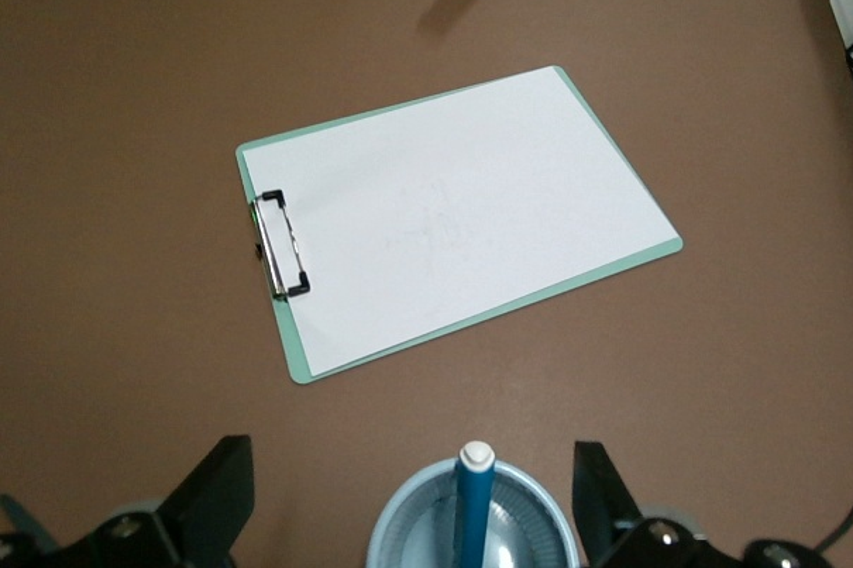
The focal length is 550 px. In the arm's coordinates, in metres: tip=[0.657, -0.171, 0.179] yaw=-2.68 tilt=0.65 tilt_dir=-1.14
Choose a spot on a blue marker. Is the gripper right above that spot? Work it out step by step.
Blue marker: pixel (473, 513)
Going straight down, the gripper lands at: (426, 495)
Offset right in the image ≈ 0.020 m
Offset up in the image ≈ -0.009 m
Image right, in the arm's axes = (cos(yaw), sin(yaw)) = (cos(-2.68), sin(-2.68)) = (-0.895, -0.445)
Image up, in the arm's axes = (-sin(yaw), cos(yaw)) = (0.445, -0.895)
Move = offset right × image right + offset up × image up = 0.020 × (-0.895, -0.445) + (-0.009) × (0.445, -0.895) = (-0.022, -0.001) m
Goal = tip + move = (0.657, -0.171) + (-0.022, -0.001) = (0.635, -0.172) m
Length of the move = √((-0.022)² + (-0.001)²) = 0.022 m
Lined up (within 0.02 m)? 0.022 ≥ 0.02, so no
